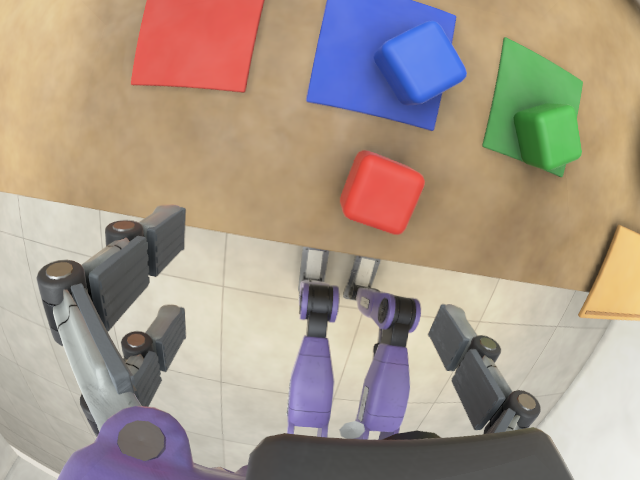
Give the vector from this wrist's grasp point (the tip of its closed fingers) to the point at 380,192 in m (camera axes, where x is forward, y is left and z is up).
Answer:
(0.071, -0.046, 0.064)

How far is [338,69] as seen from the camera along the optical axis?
8.92 inches

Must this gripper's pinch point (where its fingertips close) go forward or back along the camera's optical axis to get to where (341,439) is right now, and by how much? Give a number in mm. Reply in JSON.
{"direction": "back", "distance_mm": 128}

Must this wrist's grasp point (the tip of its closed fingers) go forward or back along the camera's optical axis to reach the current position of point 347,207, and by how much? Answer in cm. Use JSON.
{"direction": "forward", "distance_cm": 7.8}

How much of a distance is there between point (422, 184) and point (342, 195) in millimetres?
65

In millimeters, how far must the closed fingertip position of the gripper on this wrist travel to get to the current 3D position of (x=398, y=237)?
156

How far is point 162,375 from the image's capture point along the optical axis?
1483 mm

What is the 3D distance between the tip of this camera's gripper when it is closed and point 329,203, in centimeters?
13.6

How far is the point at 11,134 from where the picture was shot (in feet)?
0.750

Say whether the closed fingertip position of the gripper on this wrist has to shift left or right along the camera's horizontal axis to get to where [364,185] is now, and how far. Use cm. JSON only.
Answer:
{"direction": "right", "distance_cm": 3.5}

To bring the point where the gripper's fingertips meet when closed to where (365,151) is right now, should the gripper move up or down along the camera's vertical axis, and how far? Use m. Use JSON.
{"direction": "up", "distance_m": 0.099}

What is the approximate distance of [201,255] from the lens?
121.7cm

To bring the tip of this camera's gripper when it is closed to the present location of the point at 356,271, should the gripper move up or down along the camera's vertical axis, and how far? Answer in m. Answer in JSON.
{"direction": "down", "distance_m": 0.092}

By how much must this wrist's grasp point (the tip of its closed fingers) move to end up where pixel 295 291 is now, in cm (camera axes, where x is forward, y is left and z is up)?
(113.2, 9.7, -18.0)

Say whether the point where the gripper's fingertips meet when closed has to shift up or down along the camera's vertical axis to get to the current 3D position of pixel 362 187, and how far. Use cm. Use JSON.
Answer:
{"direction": "up", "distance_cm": 6.8}

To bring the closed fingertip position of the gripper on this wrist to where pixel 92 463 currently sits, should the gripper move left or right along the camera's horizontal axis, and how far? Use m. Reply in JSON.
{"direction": "left", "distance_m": 0.027}

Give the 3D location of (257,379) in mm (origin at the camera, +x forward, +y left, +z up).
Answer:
(1477, 316, -705)

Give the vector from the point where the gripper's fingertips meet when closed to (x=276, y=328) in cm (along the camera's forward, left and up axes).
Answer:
(120.2, 18.8, -36.0)

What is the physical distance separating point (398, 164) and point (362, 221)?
50mm

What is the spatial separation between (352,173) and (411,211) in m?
0.053
